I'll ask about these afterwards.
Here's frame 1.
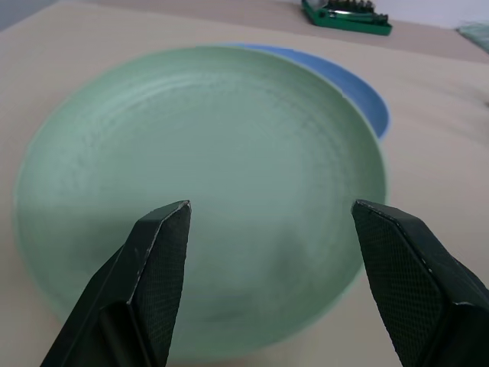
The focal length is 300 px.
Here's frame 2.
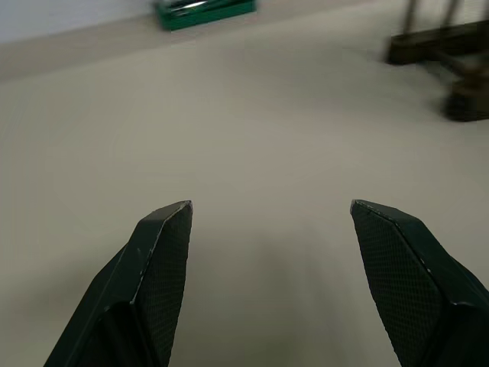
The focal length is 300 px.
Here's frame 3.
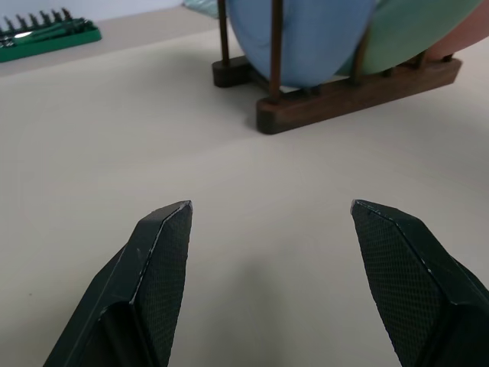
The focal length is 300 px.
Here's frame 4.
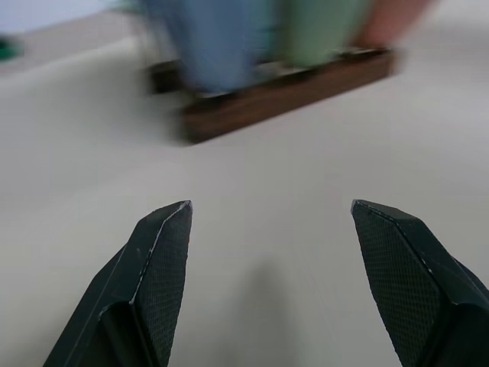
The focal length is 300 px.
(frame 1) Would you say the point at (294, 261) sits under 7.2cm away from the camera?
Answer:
no
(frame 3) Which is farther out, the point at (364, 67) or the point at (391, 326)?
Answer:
the point at (364, 67)
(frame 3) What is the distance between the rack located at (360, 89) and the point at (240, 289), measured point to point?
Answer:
roughly 20.2cm
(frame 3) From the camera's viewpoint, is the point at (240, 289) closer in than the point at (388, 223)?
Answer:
no
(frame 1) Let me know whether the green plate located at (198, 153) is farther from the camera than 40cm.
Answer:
no
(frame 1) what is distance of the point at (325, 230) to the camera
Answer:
roughly 14.5cm
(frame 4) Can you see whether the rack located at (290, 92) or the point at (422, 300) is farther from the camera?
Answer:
the rack located at (290, 92)
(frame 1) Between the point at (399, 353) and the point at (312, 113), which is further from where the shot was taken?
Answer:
the point at (312, 113)
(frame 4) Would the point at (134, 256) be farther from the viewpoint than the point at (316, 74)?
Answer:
no
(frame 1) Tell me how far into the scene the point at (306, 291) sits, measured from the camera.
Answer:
roughly 12.3cm
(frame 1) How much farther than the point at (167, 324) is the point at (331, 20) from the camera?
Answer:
roughly 45.4cm
